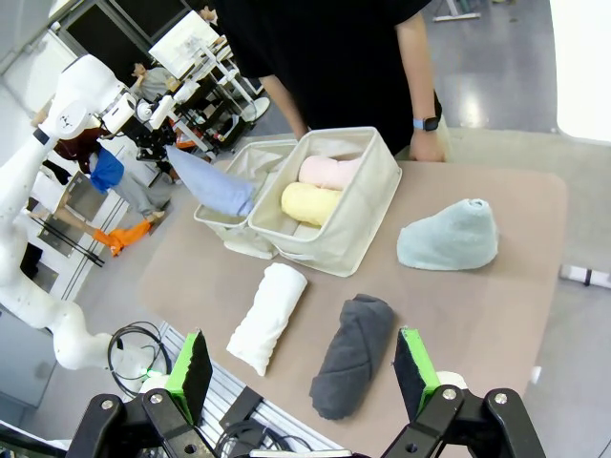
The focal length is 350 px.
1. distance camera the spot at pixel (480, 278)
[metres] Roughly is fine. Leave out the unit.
0.5
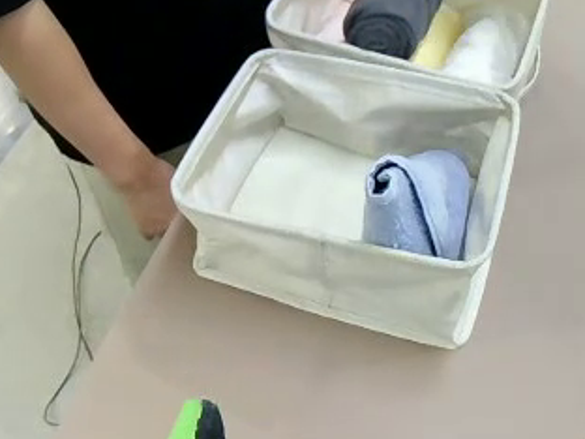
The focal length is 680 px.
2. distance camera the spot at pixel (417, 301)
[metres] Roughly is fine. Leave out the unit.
0.6
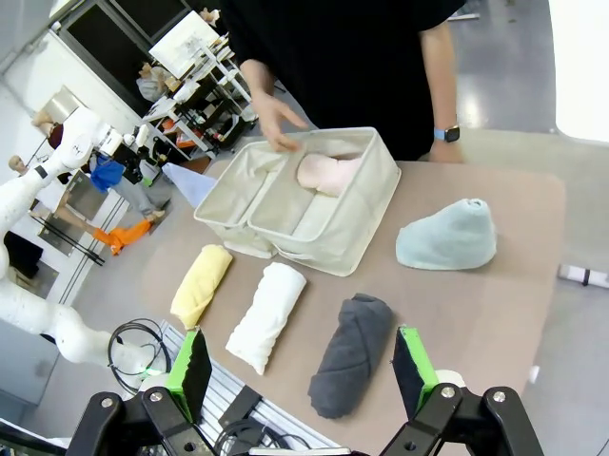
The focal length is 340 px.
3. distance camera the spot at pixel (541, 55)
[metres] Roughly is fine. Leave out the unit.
1.8
